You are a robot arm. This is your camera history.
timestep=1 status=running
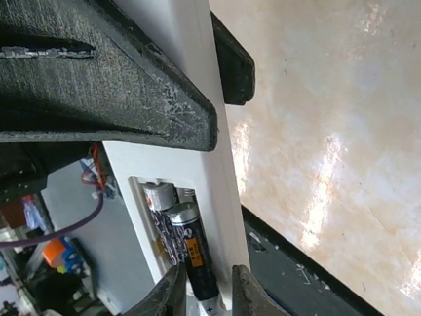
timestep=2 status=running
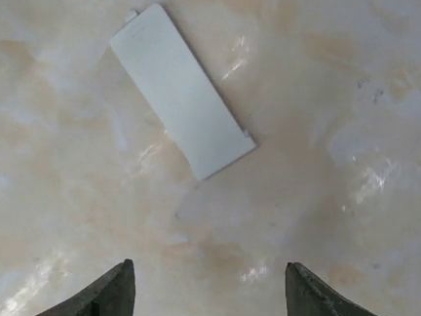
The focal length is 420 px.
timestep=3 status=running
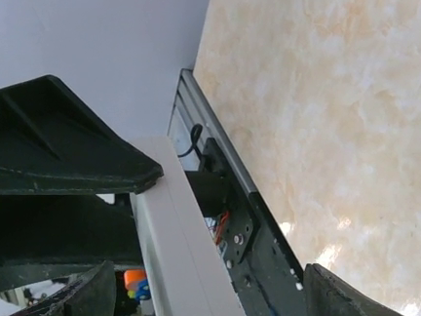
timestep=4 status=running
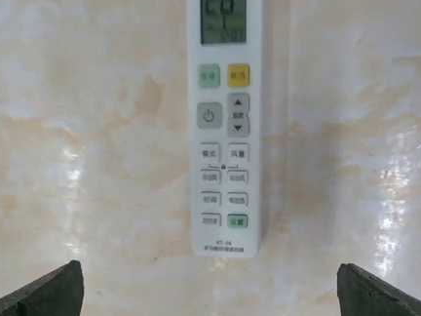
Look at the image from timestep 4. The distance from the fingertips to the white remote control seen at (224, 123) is 8.6 centimeters.
